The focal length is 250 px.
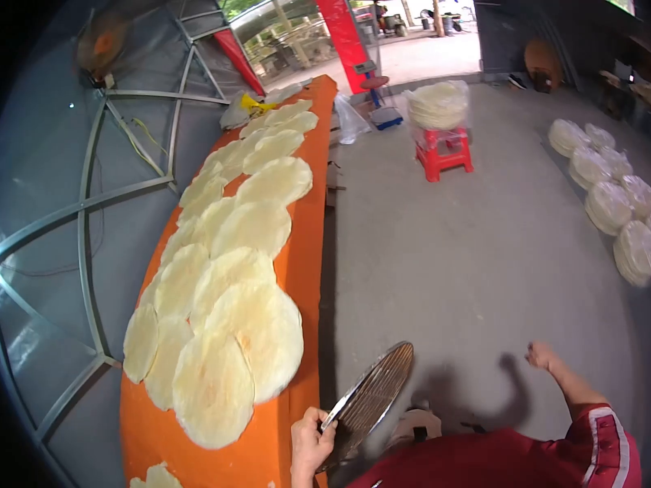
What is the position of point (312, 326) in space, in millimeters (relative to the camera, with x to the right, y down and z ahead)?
(-47, 278, 814)

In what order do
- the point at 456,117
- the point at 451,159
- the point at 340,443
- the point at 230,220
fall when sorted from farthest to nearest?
the point at 451,159 > the point at 456,117 > the point at 230,220 > the point at 340,443

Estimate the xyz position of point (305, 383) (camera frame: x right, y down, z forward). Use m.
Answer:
(-0.069, 0.406, 0.648)

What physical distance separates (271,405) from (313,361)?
255 millimetres

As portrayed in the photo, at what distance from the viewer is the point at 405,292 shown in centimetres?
123.0

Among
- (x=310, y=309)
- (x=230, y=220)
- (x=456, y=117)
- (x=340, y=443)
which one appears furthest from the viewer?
(x=456, y=117)

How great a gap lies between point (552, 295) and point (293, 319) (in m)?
1.26

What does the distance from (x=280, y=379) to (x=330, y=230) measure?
132.9cm

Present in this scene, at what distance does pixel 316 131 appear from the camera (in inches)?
48.81

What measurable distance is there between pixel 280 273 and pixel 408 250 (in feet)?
2.87

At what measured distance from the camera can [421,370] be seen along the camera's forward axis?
984mm

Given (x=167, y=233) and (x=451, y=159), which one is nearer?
(x=167, y=233)

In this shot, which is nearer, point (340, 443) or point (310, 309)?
point (340, 443)

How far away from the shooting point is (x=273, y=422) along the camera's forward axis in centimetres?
48.4

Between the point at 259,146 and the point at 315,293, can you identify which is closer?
the point at 315,293

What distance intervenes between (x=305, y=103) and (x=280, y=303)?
55.84 inches

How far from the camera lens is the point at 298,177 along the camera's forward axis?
1.00m

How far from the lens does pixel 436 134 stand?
4.501 ft

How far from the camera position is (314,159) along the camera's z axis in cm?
110.5

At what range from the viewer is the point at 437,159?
156.4 cm

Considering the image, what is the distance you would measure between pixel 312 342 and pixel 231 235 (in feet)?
1.64

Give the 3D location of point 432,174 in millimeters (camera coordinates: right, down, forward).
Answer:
(754, -502, 1627)

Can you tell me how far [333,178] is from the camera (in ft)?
7.01
